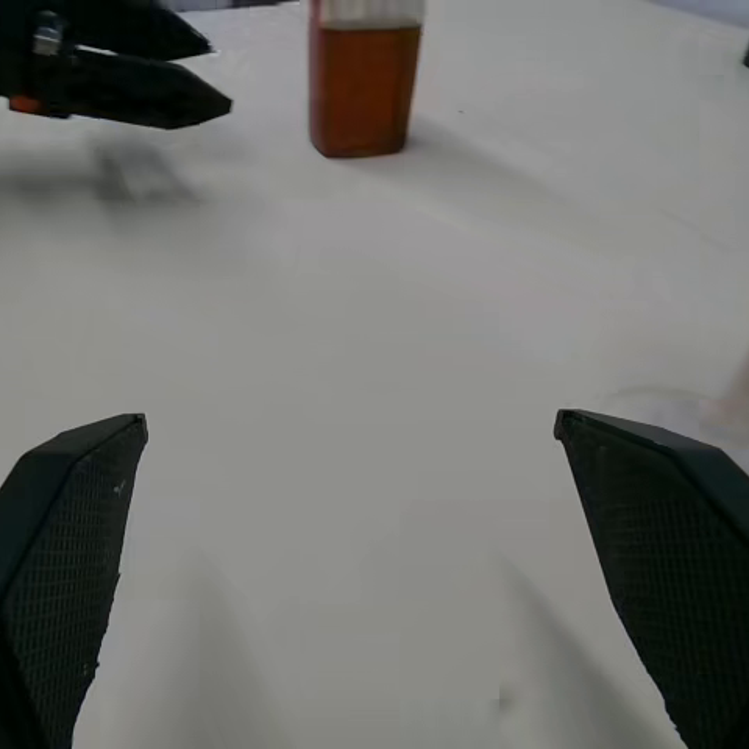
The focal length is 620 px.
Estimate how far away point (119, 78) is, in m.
0.279
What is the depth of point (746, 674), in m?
0.061
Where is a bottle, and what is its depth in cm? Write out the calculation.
Pixel: (364, 78)
Endpoints: (309, 79), (415, 79)
Size in pixels = 415 - 309 = 106 px
Physical size ≈ 6.2 cm
Depth = focal length · physical size / size in pixels = 620 · 6.2 / 106 = 36.3 cm
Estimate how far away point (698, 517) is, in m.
0.068
